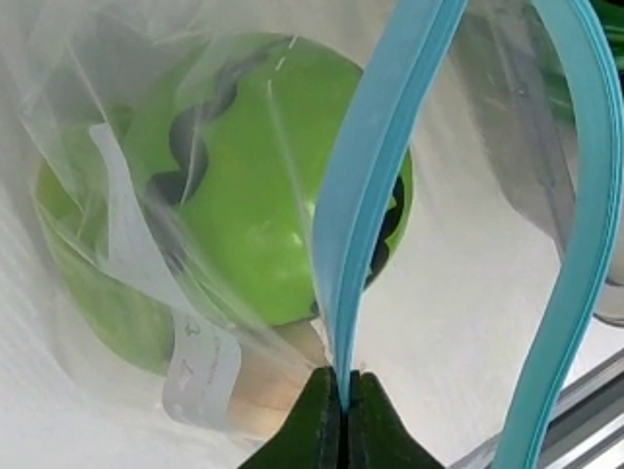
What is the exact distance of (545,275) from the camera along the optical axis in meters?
0.381

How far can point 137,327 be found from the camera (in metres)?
0.278

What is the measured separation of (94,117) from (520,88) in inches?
7.04

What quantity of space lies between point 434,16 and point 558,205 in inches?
9.46

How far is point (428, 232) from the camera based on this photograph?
1.134 feet

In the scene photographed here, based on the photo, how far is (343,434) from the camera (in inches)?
4.19

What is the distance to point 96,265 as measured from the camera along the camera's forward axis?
27.0cm

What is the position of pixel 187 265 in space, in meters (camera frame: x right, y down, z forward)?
(-0.035, 0.009, 0.215)

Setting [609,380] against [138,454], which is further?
[609,380]

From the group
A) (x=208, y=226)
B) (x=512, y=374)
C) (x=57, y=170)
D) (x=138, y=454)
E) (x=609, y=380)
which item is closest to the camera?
(x=208, y=226)

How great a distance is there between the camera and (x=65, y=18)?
0.264m

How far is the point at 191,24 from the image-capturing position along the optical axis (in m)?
0.280

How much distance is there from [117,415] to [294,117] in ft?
0.556

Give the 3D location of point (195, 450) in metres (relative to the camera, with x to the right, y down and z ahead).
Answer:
(-0.052, 0.096, 0.335)

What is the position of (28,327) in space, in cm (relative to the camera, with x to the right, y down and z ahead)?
(-10.7, 3.6, 29.1)

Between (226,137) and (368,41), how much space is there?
11.6 cm

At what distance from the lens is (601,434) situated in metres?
0.438

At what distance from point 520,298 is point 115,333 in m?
0.203

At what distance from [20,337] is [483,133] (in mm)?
210

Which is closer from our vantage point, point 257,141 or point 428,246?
point 257,141

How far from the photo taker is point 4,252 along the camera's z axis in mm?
280

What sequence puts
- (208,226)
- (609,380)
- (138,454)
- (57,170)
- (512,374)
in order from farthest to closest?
(609,380) → (512,374) → (138,454) → (57,170) → (208,226)

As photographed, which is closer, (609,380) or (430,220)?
(430,220)
